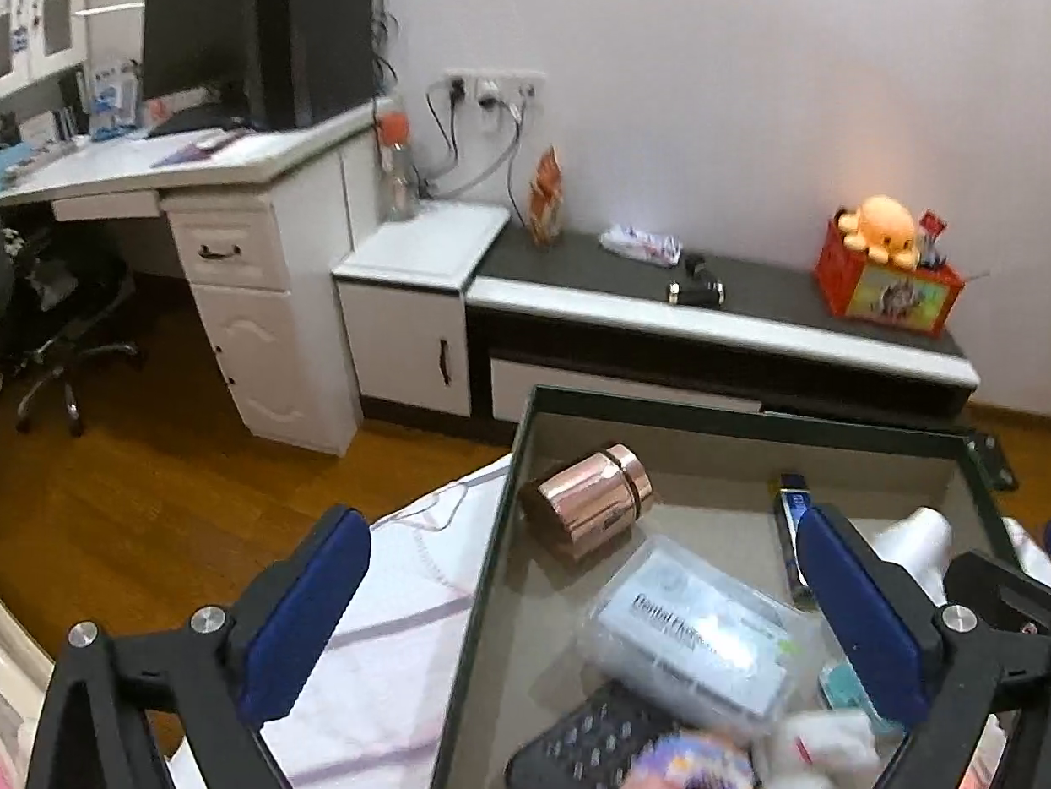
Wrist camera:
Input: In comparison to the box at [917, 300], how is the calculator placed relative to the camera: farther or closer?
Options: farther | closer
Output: closer
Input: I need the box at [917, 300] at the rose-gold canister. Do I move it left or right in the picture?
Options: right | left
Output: left
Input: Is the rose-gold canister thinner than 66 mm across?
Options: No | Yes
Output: Yes
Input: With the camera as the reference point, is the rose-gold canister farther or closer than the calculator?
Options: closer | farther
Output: farther
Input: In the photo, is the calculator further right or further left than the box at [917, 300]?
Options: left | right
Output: left
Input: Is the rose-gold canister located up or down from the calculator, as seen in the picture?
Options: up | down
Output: up
